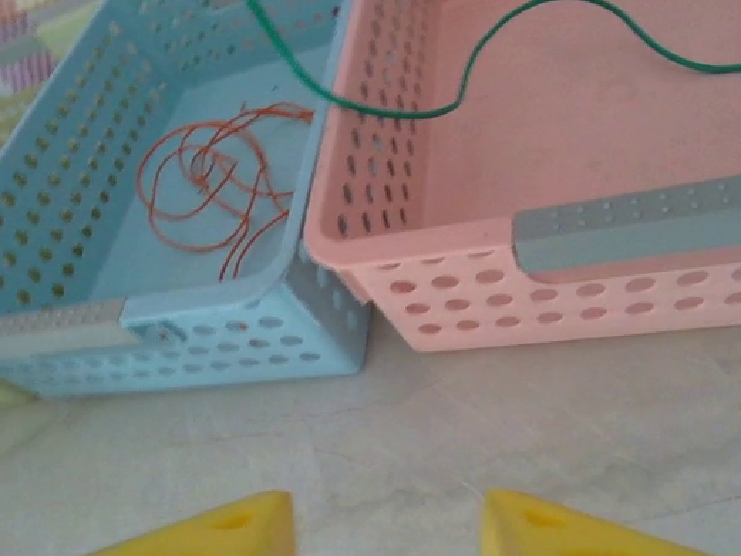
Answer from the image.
If the two vertical halves of the frame changed places, would the part of the blue basket at (7,282) be found to the left of the centre line?
No

Which way does the pink basket at (573,118) travel if it's shoved outward, away from the photo's middle, left or right?
Right

